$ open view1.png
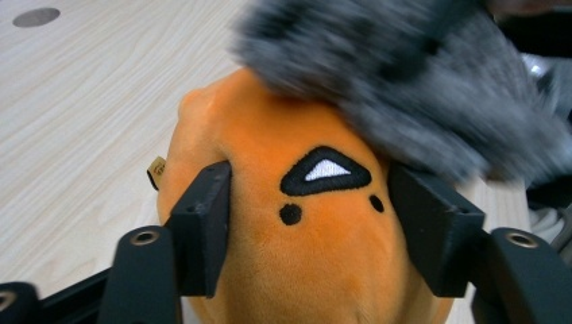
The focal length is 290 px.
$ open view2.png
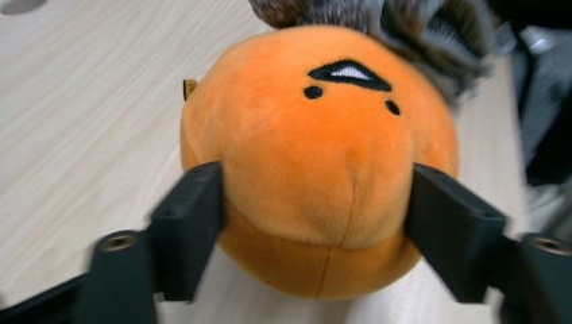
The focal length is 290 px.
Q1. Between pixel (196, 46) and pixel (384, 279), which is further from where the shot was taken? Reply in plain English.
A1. Farther: pixel (196, 46)

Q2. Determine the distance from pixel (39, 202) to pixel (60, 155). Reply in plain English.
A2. I get 0.038 m.

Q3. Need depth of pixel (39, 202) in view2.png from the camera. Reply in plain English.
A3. Its depth is about 0.188 m.

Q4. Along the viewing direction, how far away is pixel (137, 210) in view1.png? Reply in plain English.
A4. The depth is 0.188 m.

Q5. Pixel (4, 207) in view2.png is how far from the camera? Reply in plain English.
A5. 0.187 m.

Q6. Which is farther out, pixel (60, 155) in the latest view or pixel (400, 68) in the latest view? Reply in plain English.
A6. Pixel (60, 155) in the latest view is the farther one.

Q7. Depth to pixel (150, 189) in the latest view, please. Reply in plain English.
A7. Somewhere near 0.191 m.

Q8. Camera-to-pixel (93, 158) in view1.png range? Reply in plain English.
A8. Estimated at 0.214 m.

